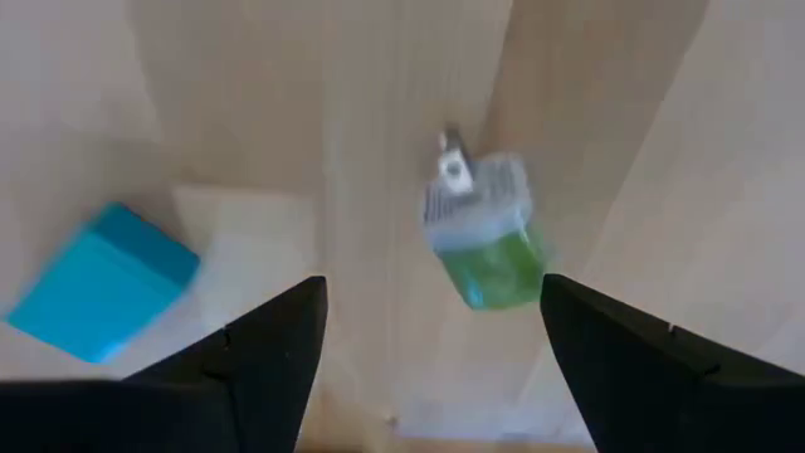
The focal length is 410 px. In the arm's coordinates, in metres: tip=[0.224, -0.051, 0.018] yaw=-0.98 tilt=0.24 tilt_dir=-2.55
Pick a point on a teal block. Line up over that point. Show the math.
Teal block: at (102, 283)
Going straight down, the gripper lands at: (438, 276)
Gap right in the image ≈ -0.108 m
Gap up in the image ≈ -0.013 m
Image right, in the arm's axes = (cos(yaw), sin(yaw)) = (cos(-0.98), sin(-0.98)) = (0.557, -0.830)
Image up, in the arm's axes = (-sin(yaw), cos(yaw)) = (0.830, 0.557)
Move = gap right · image right + gap up · image up = -0.108 · (0.557, -0.830) + (-0.013) · (0.830, 0.557) = (-0.071, 0.082) m
Goal = tip + move = (0.224, -0.051) + (-0.071, 0.082) = (0.153, 0.031) m
Length of the move = √((-0.071)² + 0.082²) = 0.108 m
Already lined up (within 0.02 m)? 0.108 ≥ 0.02, so no
